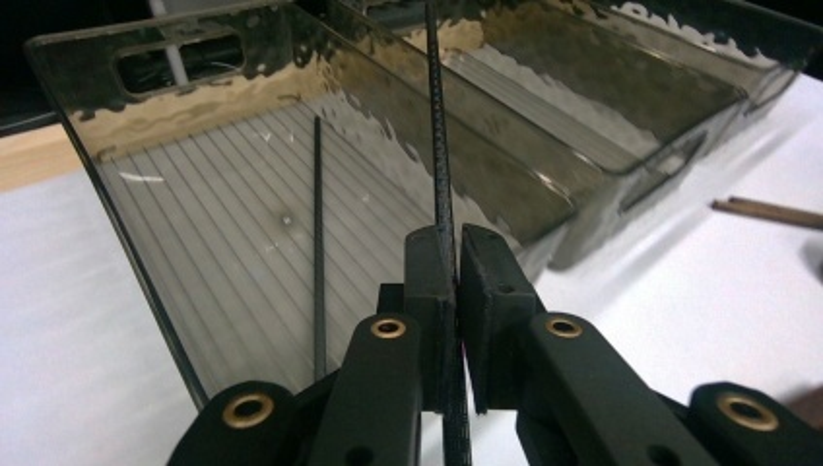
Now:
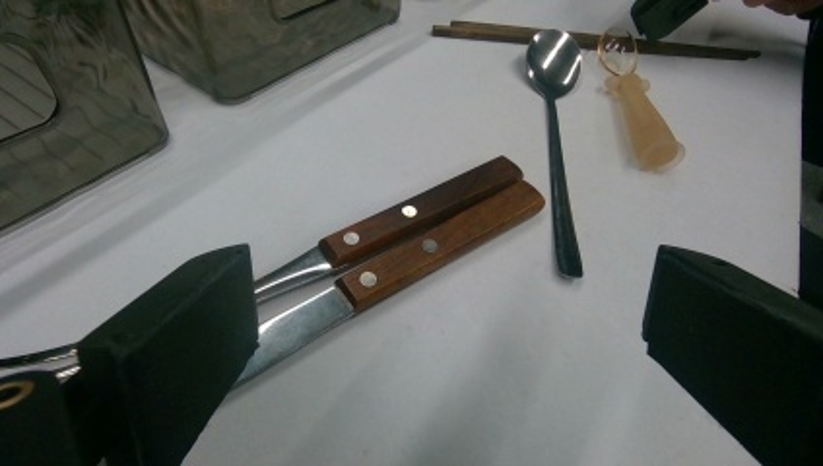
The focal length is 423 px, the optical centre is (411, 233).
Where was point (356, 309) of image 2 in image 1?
out of view
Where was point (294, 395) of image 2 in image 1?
out of view
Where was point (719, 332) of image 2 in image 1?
on the gripper
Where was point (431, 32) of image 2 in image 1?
[711, 205]
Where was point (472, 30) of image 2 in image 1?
[754, 209]
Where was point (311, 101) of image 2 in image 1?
[624, 278]
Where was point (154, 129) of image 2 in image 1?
hidden
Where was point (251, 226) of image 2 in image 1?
hidden
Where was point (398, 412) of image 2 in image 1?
out of view
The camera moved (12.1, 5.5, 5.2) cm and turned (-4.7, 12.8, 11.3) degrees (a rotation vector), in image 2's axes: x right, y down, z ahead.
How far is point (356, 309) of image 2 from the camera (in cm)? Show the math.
In image 1: out of view, so can't triangulate
Estimated depth: about 14.4 cm
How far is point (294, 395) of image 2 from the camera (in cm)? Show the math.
In image 1: out of view, so can't triangulate
Estimated depth: about 12.9 cm
